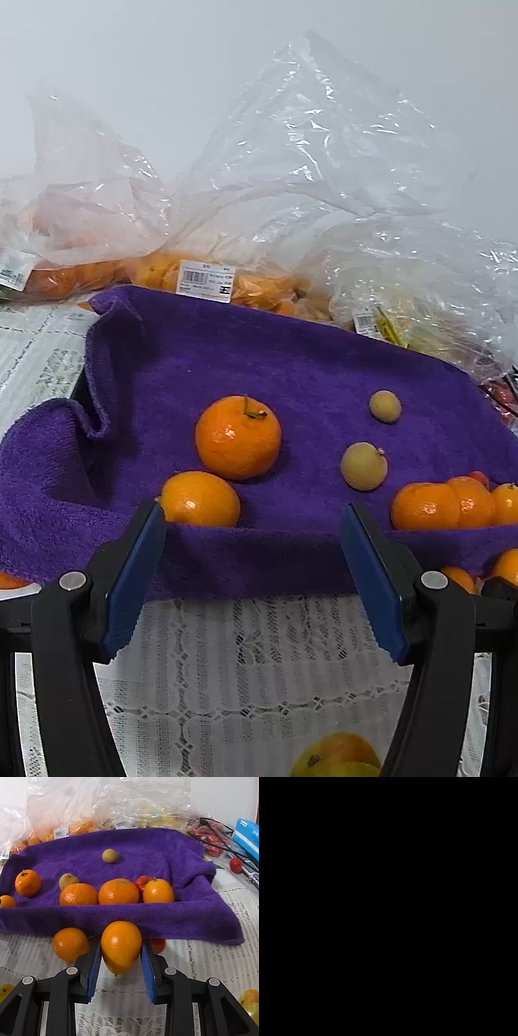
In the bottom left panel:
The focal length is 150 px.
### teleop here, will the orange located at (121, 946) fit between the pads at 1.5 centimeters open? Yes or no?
No.

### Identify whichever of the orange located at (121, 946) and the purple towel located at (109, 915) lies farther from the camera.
purple towel

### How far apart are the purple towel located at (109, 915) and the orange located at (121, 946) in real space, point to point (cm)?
3.4

